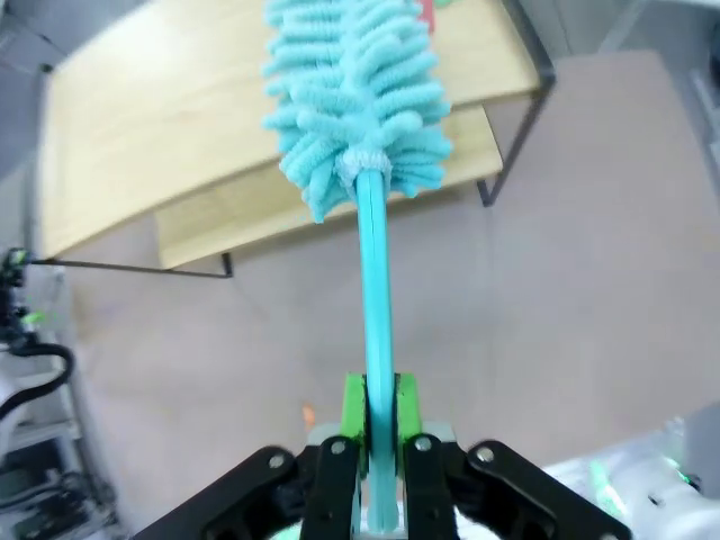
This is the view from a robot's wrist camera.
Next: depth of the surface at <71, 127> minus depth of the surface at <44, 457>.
-48.8 inches.
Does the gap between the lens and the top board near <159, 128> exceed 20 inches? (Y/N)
N.
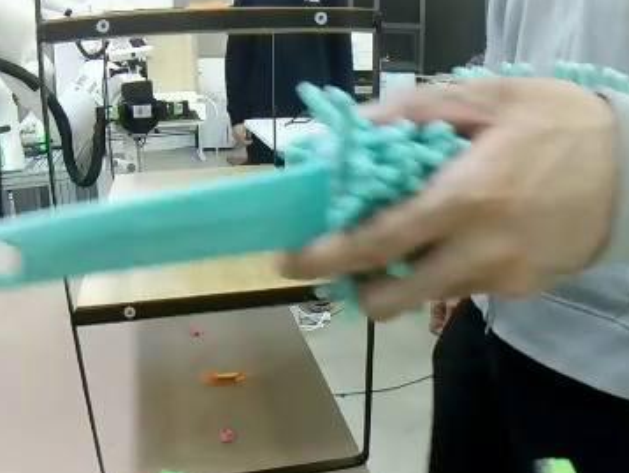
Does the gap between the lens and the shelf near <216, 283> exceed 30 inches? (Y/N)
N.
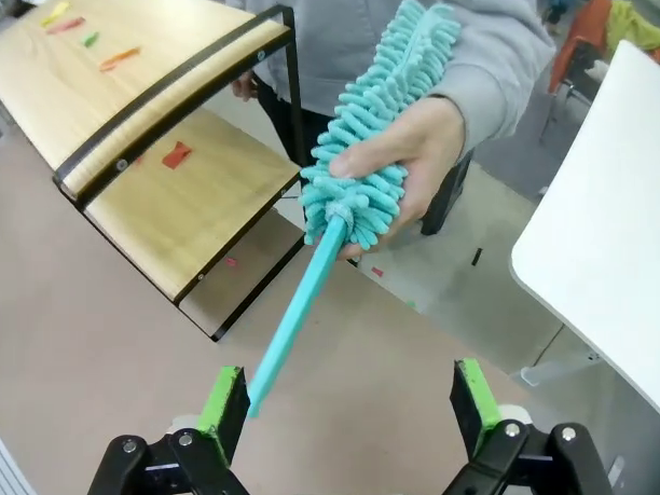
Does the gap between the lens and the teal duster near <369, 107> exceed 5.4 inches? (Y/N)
Y.
